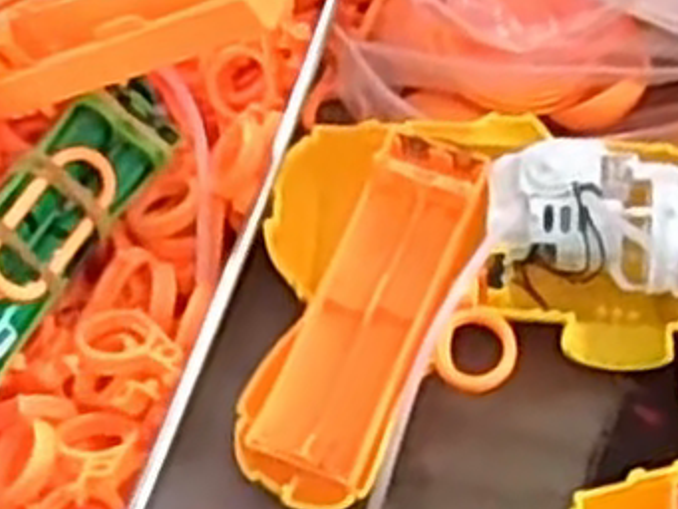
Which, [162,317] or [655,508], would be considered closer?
[655,508]

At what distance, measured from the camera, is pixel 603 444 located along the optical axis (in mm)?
408

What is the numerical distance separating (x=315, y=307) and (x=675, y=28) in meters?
0.148

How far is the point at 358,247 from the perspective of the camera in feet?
1.384

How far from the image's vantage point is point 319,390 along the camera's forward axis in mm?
400

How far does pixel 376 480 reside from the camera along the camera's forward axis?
0.393 metres

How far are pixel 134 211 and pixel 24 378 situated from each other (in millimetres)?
66

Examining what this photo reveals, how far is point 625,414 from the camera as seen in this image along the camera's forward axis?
411 mm

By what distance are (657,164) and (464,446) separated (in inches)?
4.09

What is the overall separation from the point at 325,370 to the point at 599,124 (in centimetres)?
13.2

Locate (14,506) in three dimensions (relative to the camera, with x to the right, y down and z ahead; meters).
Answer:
(-0.086, 0.067, 0.372)

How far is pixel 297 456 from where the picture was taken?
1.278 ft

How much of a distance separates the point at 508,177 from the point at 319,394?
0.087 metres

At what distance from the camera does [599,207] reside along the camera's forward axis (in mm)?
404

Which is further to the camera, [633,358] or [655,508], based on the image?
[633,358]

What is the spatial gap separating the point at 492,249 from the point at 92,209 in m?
0.117

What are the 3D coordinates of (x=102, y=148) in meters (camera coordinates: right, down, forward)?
(-0.070, -0.031, 0.416)

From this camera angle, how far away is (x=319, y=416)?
15.57 inches

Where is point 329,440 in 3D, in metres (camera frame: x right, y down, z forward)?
(-0.003, 0.053, 0.392)

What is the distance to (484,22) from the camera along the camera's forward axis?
38.6 centimetres

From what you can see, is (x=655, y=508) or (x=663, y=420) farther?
(x=663, y=420)
